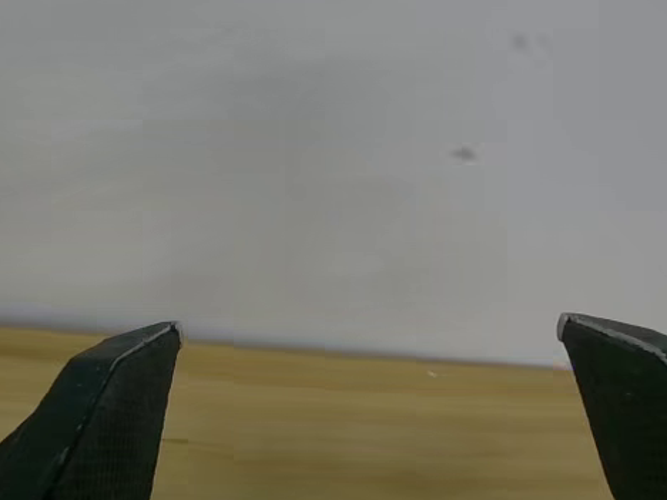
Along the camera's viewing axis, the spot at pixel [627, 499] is 77 millimetres out.
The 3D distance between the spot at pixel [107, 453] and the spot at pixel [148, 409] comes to 15 millimetres.
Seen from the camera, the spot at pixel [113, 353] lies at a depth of 77 millimetres.
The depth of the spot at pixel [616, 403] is 82 millimetres.
